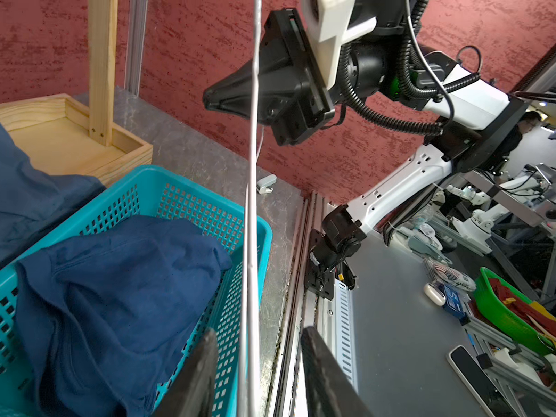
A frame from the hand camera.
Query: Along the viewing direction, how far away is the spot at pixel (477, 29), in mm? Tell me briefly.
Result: From the viewpoint of this photo, the spot at pixel (477, 29) is 585 mm away.
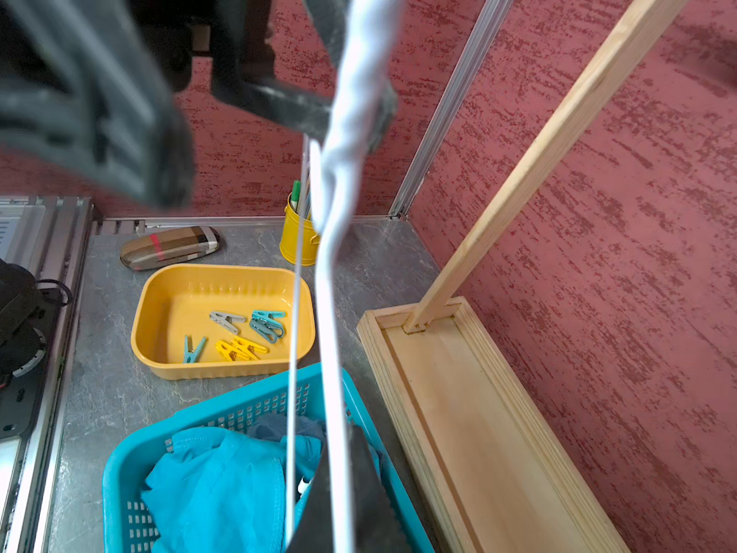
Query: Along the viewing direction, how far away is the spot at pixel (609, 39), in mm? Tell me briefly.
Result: From the viewpoint of this photo, the spot at pixel (609, 39) is 303 mm away.
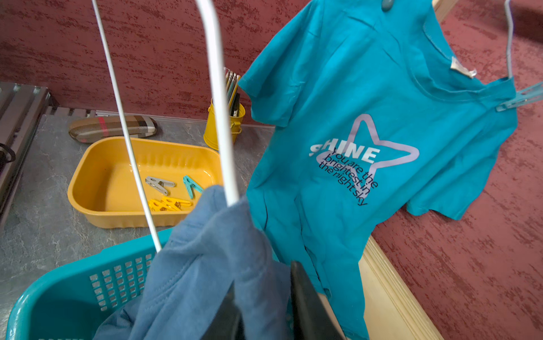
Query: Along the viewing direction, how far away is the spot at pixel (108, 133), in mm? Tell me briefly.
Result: From the viewpoint of this photo, the spot at pixel (108, 133) is 409 mm away.
